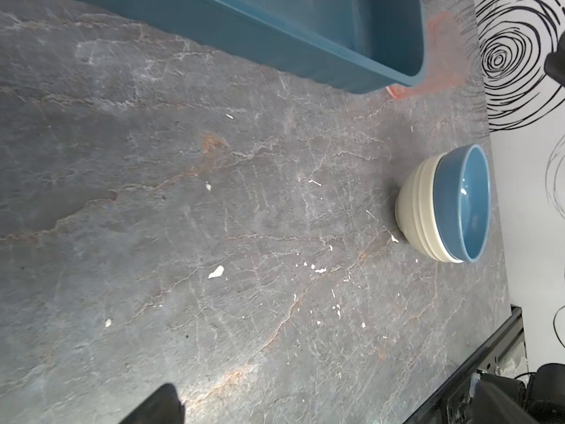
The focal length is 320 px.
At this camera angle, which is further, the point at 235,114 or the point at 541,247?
the point at 541,247

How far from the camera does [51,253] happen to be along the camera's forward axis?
17.6 centimetres

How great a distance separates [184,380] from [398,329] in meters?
0.239

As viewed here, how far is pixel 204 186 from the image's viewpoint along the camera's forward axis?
0.745ft

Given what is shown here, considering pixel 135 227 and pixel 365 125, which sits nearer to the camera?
pixel 135 227

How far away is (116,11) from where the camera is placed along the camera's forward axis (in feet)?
0.646

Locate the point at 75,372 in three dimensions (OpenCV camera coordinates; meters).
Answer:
(-0.100, 0.074, 0.176)

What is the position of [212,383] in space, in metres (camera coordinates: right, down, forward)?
(-0.043, 0.104, 0.217)

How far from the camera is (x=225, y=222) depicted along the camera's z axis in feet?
0.768

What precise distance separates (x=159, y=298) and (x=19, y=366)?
63mm

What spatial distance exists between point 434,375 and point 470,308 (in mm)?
151

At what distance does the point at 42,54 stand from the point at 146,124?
2.10 inches

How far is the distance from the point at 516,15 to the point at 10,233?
87.9cm

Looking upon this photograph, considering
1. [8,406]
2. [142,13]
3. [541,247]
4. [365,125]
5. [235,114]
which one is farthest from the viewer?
[541,247]

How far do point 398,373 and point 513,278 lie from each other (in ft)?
1.584

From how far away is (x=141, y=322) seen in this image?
7.71 inches

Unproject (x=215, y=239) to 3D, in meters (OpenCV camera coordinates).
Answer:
(-0.043, 0.017, 0.229)

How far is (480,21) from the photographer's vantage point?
687mm

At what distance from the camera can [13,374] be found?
0.163 metres

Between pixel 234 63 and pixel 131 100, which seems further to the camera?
pixel 234 63

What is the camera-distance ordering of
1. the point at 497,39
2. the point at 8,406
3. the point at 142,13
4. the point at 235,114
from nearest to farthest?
the point at 8,406 < the point at 142,13 < the point at 235,114 < the point at 497,39

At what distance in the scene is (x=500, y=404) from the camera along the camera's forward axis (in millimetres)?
74

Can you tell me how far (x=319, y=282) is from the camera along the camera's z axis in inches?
11.14
